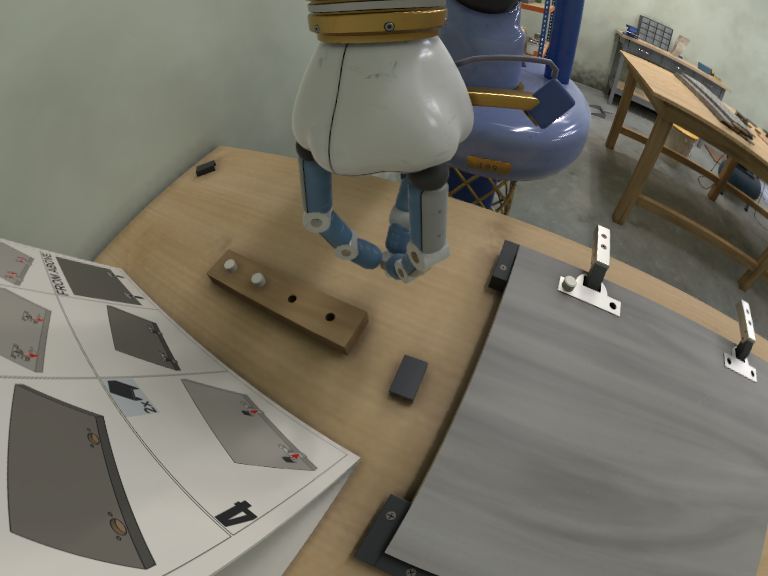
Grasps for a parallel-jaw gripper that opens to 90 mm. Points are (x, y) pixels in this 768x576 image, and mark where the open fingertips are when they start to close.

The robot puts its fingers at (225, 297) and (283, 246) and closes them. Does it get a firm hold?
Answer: No

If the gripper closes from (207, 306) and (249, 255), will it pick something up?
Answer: No

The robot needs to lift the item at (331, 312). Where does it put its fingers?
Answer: [[260, 321], [296, 275]]

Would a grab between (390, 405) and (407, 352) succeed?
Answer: Yes

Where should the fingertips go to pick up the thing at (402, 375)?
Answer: [[384, 371], [432, 389]]

